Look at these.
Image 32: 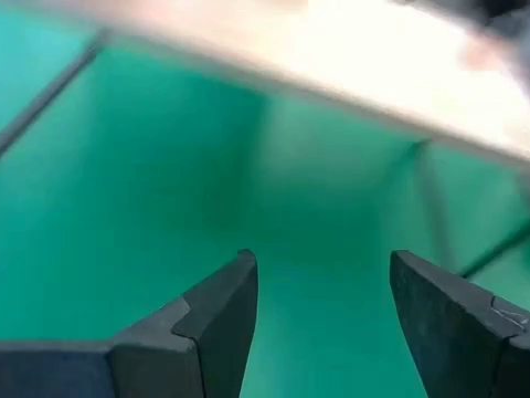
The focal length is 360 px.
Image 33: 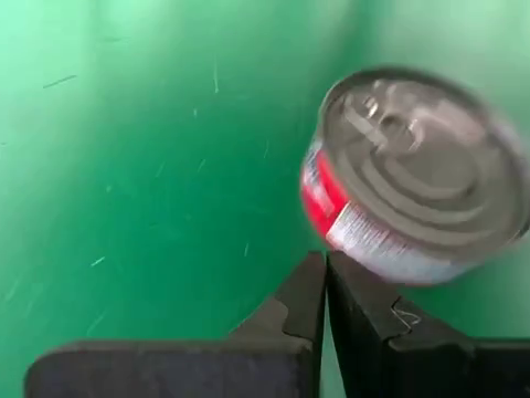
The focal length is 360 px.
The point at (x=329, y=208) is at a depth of 13.7 cm.
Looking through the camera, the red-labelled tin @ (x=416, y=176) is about 14.6 cm away.
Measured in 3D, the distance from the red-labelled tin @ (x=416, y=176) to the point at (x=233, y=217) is 7.8 cm.
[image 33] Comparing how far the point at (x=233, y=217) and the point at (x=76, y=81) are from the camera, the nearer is the point at (x=233, y=217).
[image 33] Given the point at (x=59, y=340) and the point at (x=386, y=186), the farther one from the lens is the point at (x=386, y=186).
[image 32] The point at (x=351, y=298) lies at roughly 28.4 cm from the camera.
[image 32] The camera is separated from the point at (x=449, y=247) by 34.6 cm.
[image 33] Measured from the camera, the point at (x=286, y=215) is 14.0 cm away.
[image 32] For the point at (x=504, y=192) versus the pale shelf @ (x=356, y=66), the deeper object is the point at (x=504, y=192).
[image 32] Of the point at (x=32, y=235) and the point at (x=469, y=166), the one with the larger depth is the point at (x=469, y=166).
